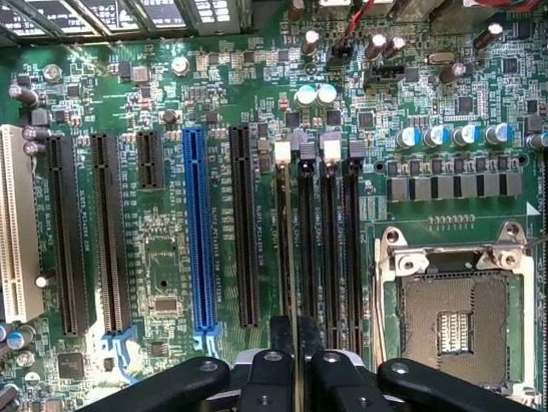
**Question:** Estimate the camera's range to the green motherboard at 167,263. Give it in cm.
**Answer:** Looks like 18.0 cm.

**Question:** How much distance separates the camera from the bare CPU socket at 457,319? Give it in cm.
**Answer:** The depth is 18.5 cm.

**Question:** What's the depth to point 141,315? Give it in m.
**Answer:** I'd estimate 0.181 m.

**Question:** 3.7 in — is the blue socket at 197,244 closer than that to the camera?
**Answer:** nope

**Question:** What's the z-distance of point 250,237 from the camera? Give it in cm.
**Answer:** Estimated at 17.3 cm.

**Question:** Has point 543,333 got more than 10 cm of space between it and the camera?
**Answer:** yep

